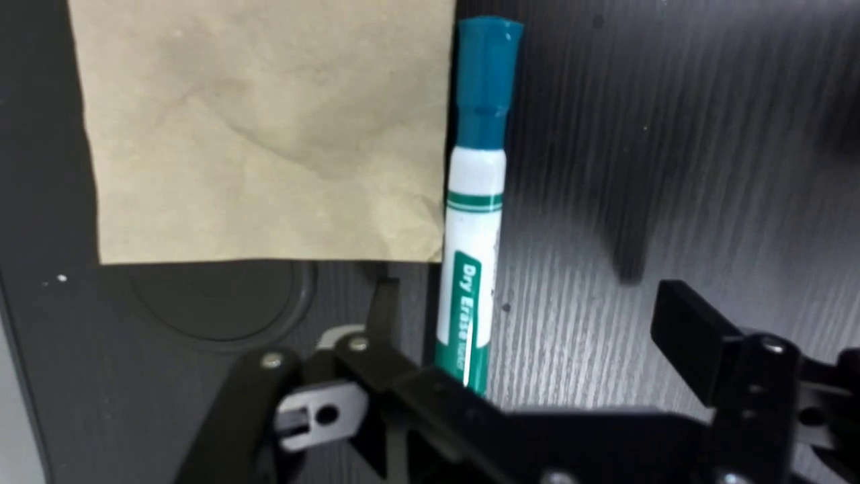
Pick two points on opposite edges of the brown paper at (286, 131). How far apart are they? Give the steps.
Real size: about 11.0 cm
Endpoints: (87, 131), (445, 131)
Size in the image = 445 - 87 = 358 px
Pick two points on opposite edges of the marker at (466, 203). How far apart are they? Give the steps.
Real size: about 1.7 cm
Endpoints: (447, 201), (501, 207)
Size in the image = sqrt((501 - 447)^2 + (207 - 201)^2) = 54 px
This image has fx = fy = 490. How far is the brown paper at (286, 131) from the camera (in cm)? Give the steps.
Distance from the camera = focal length * real size / size in the image = 490 * 11.0 / 358 = 15.1 cm
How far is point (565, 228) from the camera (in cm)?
17.2
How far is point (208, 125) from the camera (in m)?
0.153
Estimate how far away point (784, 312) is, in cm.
18.3
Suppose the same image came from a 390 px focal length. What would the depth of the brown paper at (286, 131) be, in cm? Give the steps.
Distance from the camera = focal length * real size / size in the image = 390 * 11.0 / 358 = 12.0 cm
